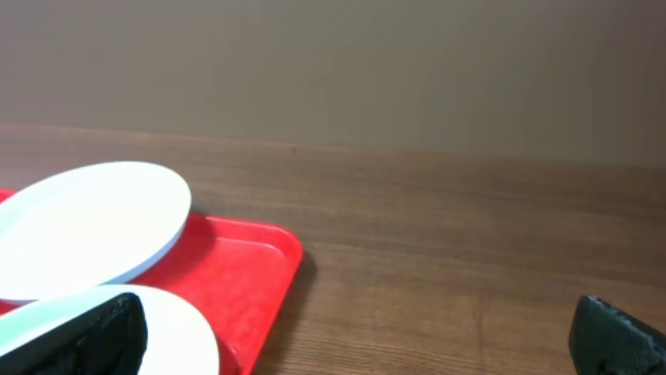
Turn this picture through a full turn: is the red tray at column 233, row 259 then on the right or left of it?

Left

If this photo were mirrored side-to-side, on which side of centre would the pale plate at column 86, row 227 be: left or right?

Right

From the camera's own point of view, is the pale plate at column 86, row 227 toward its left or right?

Left

